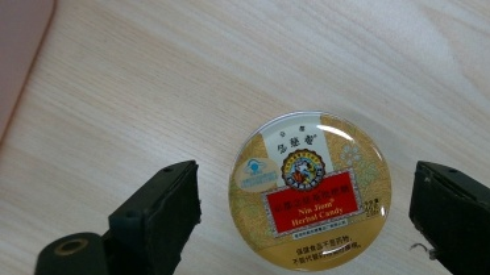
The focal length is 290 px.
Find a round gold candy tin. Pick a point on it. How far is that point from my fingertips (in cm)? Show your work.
Where the fingertips would meet: at (301, 174), depth ≈ 11.2 cm
Round gold candy tin: at (311, 187), depth ≈ 12.0 cm
Ahead = object depth − fingertip depth = 12.0 − 11.2 = 0.8 cm
Right of the fingertips ≈ 0.5 cm
Down from the fingertips ≈ 0.6 cm
Distance = √(ahead² + right² + down²) = √(0.8² + 0.5² + 0.6²) = 1.1 cm
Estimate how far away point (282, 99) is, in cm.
13.8
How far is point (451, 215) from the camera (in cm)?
7.6
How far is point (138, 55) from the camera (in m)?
0.134
